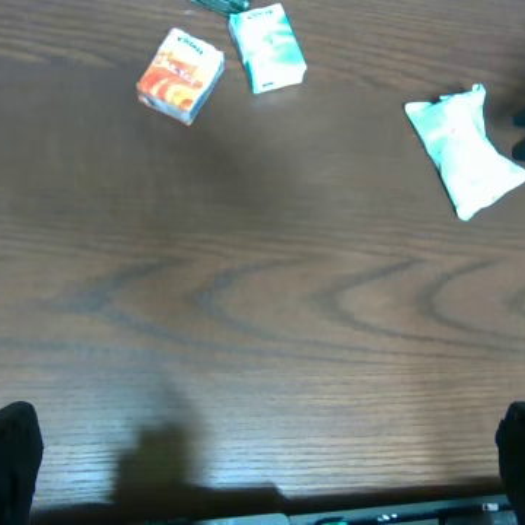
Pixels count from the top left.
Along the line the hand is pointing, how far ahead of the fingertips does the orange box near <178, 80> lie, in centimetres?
37.1
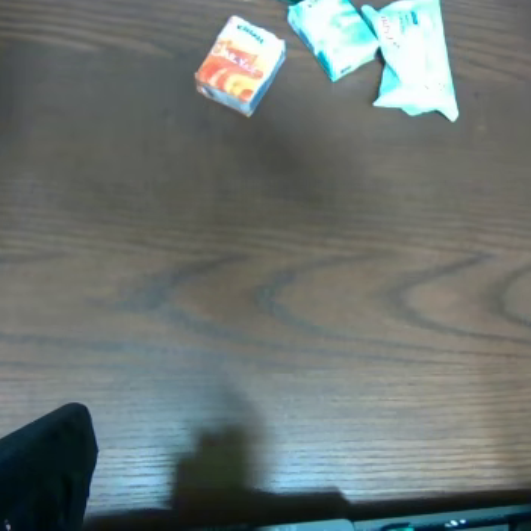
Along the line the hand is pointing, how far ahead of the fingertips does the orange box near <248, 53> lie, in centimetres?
38.5
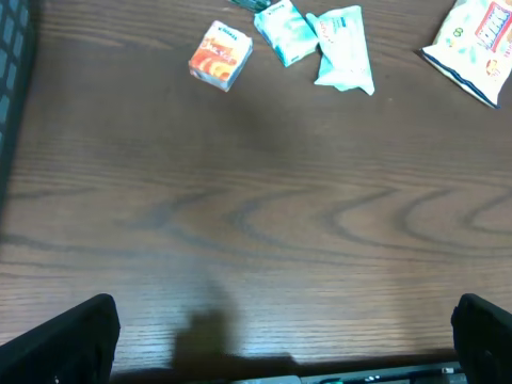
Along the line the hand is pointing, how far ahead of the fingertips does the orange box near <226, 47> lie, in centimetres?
38.5
